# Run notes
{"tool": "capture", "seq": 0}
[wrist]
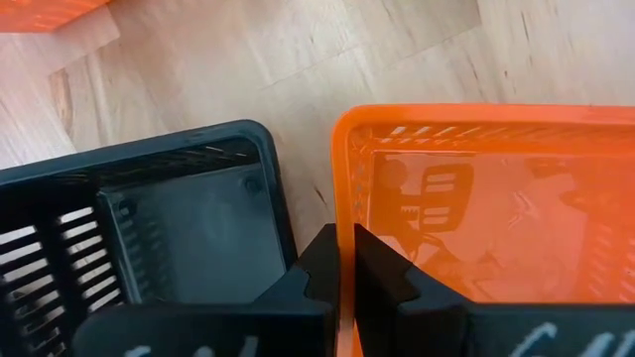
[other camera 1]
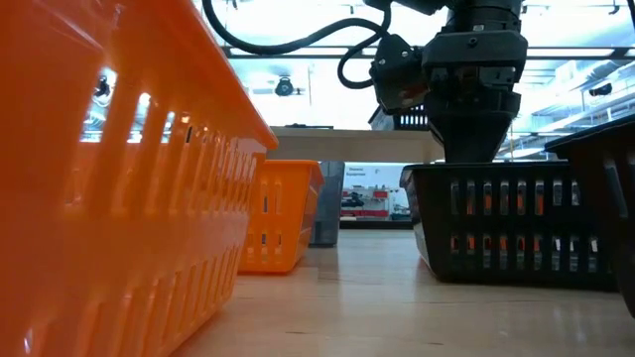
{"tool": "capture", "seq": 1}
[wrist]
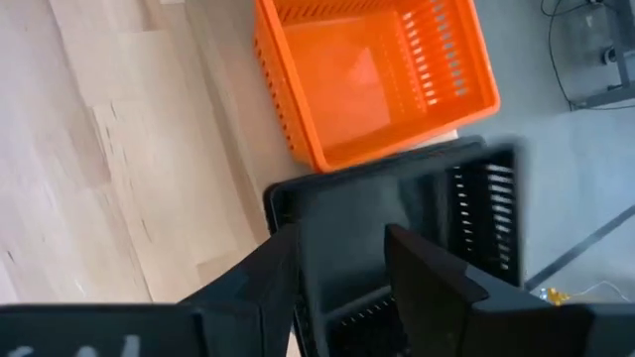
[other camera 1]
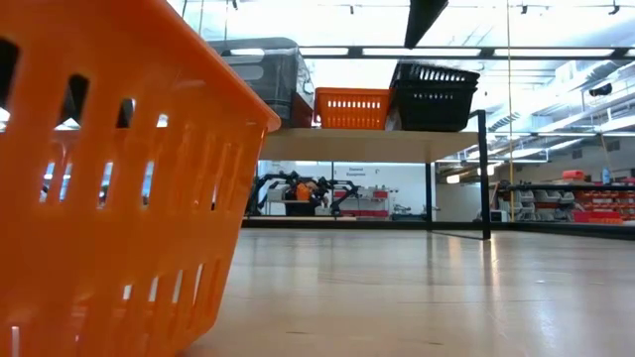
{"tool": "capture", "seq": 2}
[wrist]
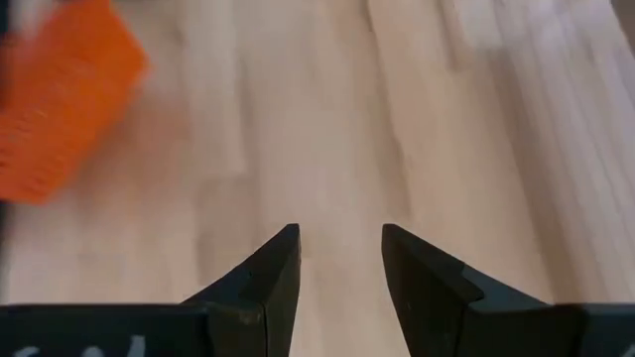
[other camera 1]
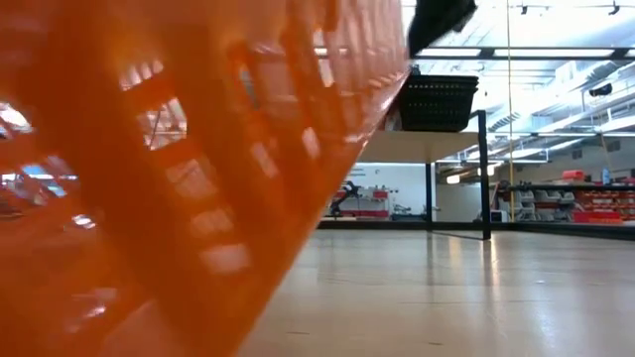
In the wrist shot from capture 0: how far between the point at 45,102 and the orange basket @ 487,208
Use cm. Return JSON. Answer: {"result_cm": 20.5}
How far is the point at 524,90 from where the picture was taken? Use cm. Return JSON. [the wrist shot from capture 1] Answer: {"result_cm": 153.5}
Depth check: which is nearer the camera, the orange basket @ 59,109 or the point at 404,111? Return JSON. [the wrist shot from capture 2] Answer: {"result": "orange basket @ 59,109"}
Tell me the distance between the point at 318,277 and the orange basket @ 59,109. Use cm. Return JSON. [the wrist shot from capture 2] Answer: {"result_cm": 23.5}
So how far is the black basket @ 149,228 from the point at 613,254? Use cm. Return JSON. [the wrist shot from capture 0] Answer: {"result_cm": 20.7}
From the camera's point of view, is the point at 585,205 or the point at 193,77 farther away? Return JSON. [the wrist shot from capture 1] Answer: {"result": "point at 585,205"}
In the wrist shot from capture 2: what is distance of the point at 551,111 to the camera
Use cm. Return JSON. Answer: {"result_cm": 31.8}
